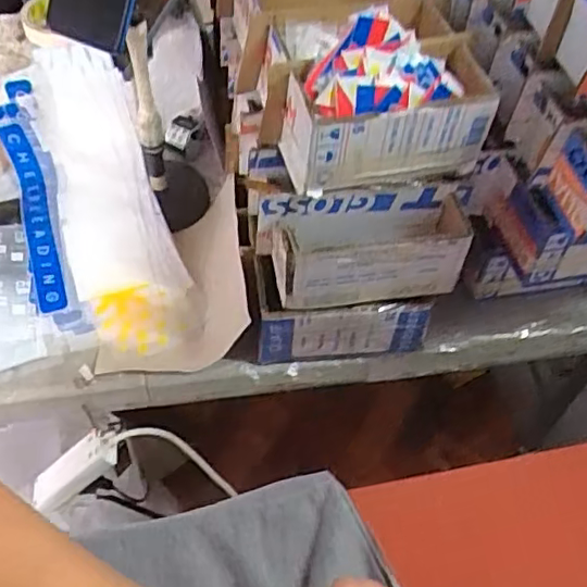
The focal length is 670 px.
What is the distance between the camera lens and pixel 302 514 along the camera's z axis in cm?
40.2

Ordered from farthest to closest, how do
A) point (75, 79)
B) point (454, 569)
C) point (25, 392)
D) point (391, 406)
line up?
point (391, 406) → point (75, 79) → point (25, 392) → point (454, 569)

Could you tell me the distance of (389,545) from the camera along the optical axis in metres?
0.400

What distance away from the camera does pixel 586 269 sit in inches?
24.08

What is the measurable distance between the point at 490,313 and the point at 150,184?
399 mm

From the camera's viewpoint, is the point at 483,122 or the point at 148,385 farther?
the point at 148,385

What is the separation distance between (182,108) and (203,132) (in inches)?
1.55

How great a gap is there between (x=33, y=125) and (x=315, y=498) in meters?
0.554

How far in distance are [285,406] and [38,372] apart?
91.6 centimetres

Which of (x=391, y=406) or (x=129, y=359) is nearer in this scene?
(x=129, y=359)

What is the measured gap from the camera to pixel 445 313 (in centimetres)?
69.6

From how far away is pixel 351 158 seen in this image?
52.1 cm

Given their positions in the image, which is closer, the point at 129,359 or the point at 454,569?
the point at 454,569

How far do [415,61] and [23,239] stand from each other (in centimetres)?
44.0

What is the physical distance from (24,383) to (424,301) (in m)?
0.371

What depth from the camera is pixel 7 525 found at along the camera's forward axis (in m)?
0.284

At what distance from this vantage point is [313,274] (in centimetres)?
53.8

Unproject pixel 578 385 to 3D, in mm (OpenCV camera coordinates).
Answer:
(416, 134, 973)

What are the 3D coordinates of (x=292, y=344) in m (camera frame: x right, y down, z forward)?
(-0.001, 0.047, 0.614)

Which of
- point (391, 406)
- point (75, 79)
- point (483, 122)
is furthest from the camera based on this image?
point (391, 406)

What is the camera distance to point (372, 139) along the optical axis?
1.670 feet

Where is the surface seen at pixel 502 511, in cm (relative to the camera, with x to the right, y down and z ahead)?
(12.9, 13.4, 41.0)

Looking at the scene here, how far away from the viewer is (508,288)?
0.685 meters
